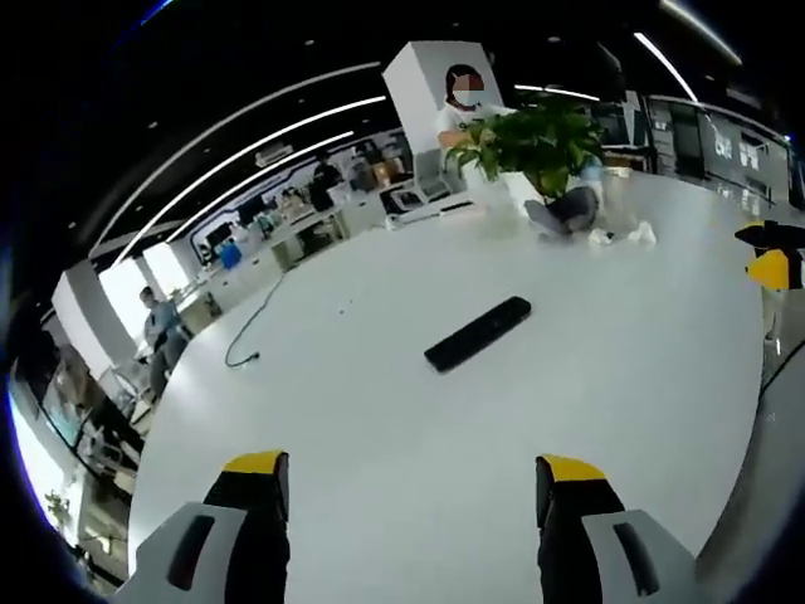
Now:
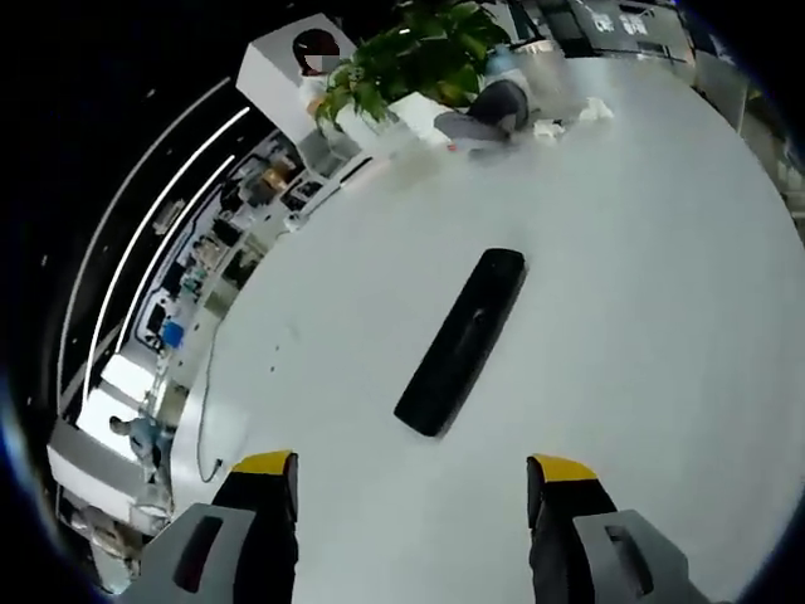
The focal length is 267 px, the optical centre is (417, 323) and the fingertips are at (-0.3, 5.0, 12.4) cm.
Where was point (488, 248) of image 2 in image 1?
[515, 295]
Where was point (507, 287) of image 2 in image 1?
[515, 319]
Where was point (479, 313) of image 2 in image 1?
[495, 325]
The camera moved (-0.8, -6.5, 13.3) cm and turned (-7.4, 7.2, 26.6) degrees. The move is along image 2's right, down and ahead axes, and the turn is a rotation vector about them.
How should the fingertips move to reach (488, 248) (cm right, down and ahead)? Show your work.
Match in image 1: (515, 295)
Lens distortion: too large to triangulate
Depth by eye ≈ 22.8 cm
Right of the camera ≈ 6.5 cm
Down from the camera ≈ -6.7 cm
From the fingertips = (right, down, depth) - fingertips = (6.5, -6.7, 22.8) - (-0.3, 5.0, 12.4) = (6.8, -11.7, 10.4) cm
If I closed now, would that point be between the fingertips? no
